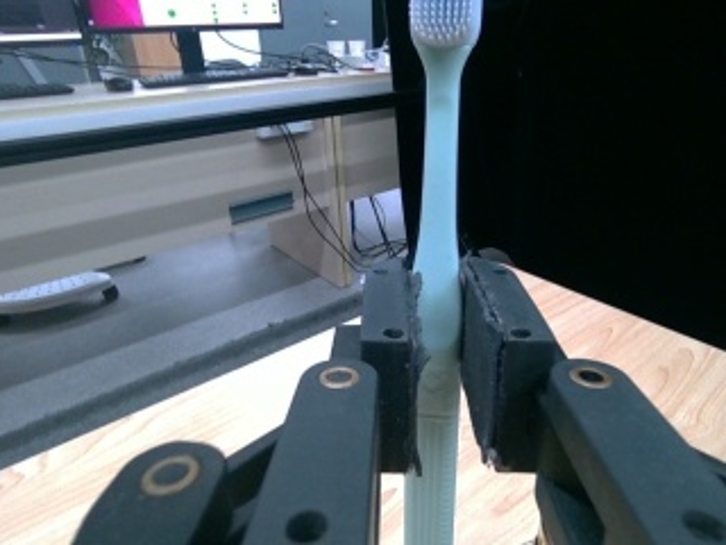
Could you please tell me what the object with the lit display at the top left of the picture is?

It is a computer monitor standing on a desk.

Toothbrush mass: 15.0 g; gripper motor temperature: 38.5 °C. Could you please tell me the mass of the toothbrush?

15.0 g

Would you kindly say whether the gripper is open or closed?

Closed around an object

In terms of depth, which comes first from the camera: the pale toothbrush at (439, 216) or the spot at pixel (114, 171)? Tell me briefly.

Closer: the pale toothbrush at (439, 216)

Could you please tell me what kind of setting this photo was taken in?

An office or lab with desks

